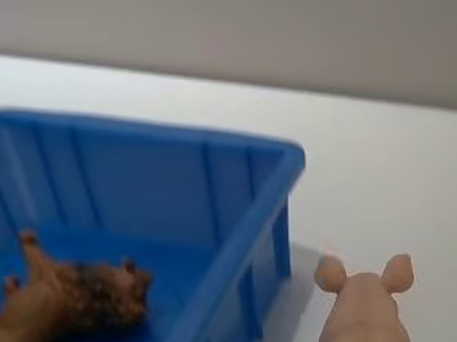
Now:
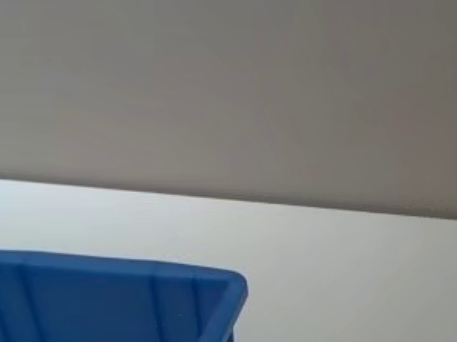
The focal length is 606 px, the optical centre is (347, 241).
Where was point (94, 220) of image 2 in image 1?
[150, 104]
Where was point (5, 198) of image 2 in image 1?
[63, 80]
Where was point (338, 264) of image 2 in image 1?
[400, 158]
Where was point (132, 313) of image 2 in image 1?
[184, 184]
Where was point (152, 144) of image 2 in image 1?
[211, 28]
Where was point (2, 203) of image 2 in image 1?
[60, 85]
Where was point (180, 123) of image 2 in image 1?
[240, 5]
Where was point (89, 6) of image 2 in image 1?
out of view
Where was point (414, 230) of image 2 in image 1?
out of view
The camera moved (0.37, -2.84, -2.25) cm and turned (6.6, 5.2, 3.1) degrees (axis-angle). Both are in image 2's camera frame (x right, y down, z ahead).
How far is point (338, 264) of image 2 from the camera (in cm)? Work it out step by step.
In image 1: (400, 158)
Lens distortion: small
With the camera's turn undone = (400, 158) rotated by (-6.6, -5.2, -3.1) degrees = (342, 227)
Parallax in y = 227 - 264 = -37 px
Pixels from centre = 227 - 241 = -14 px
Depth = (focal length · move down - pixels from centre · move ahead) / parallax = (606 · (-2.84) - (-14) · (-2.25)) / (-37) = (-1721.04 - 31.5) / (-37) = -1752.54 / (-37) = 47.4 cm
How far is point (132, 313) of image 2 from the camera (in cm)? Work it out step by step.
In image 1: (184, 184)
Lens distortion: small
With the camera's turn undone = (184, 184) rotated by (-6.6, -5.2, -3.1) degrees = (123, 264)
Parallax in y = 264 - 313 = -49 px
Pixels from centre = 264 - 241 = 23 px
Depth = (focal length · move down - pixels from centre · move ahead) / parallax = (606 · (-2.84) - 23 · (-2.25)) / (-49) = (-1721.04 - (-51.75)) / (-49) = -1669.29 / (-49) = 34.1 cm
